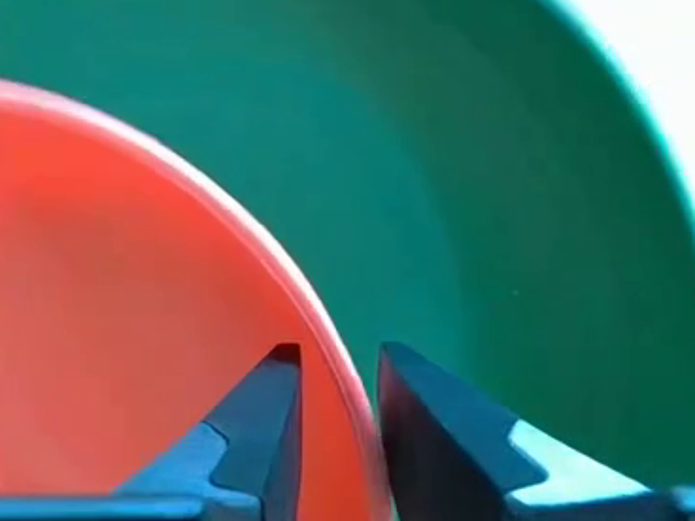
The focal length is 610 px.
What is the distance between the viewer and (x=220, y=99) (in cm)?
16.7

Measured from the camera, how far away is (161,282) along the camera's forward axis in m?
0.126

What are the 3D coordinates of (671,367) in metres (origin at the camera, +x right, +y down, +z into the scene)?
(0.074, 0.025, 0.148)

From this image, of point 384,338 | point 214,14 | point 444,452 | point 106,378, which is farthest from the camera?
point 384,338

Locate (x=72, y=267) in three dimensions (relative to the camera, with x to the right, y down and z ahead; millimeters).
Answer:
(-60, 1, 128)

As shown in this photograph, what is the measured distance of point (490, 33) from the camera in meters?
0.143

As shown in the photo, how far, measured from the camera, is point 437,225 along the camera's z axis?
0.555ft

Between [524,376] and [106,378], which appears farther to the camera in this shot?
[524,376]

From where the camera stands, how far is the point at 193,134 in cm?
17.0

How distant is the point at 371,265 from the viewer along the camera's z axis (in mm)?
175

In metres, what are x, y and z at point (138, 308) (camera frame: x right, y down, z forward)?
(-0.045, 0.010, 0.129)

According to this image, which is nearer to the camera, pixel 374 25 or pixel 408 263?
pixel 374 25

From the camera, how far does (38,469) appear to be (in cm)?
14.0

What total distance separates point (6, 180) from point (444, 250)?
0.109 metres

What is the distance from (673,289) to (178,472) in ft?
0.408

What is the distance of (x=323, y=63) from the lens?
0.525 feet

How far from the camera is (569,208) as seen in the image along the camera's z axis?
0.153m

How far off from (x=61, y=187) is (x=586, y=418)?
13.7 centimetres

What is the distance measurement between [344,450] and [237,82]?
0.340ft

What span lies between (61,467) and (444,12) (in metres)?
0.140

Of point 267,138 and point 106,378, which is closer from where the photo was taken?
point 106,378

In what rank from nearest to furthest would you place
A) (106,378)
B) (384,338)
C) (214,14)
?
(106,378) < (214,14) < (384,338)

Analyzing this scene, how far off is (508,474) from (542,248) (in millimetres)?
104
